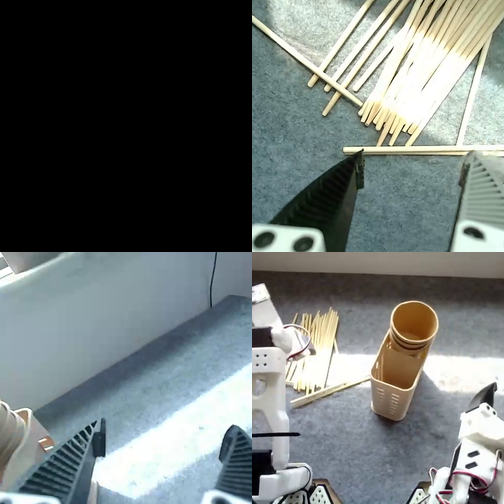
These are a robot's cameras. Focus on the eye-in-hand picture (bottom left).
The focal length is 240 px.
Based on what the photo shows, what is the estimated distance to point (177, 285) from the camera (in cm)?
56.8

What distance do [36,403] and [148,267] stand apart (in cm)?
39.6

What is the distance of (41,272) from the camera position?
44.3 cm

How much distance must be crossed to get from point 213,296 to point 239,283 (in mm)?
79

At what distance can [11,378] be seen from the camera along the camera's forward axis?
50.1 cm

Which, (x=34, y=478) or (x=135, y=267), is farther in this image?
(x=135, y=267)

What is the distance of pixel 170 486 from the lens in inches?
11.03

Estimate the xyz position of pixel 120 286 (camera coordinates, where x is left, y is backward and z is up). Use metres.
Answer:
(0.012, -0.516, 0.198)

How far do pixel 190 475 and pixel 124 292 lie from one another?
398mm

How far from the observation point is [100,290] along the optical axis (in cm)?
50.1

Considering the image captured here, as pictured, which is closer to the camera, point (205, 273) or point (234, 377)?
point (234, 377)

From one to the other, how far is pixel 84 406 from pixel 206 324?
30.8 centimetres

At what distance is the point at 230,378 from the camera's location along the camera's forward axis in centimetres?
36.9

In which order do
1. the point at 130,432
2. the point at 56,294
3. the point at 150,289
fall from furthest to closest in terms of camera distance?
the point at 150,289 > the point at 56,294 > the point at 130,432

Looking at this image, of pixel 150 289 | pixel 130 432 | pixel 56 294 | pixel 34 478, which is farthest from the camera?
pixel 150 289

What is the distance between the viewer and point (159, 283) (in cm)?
54.8

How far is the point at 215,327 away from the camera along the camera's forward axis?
49.0cm

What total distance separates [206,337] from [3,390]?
0.44 meters

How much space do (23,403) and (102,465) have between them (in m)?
0.29

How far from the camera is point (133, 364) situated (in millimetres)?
501

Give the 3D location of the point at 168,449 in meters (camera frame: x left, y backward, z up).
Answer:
(-0.056, -0.315, -0.095)

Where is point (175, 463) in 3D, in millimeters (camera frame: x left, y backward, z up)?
(-62, -297, -107)
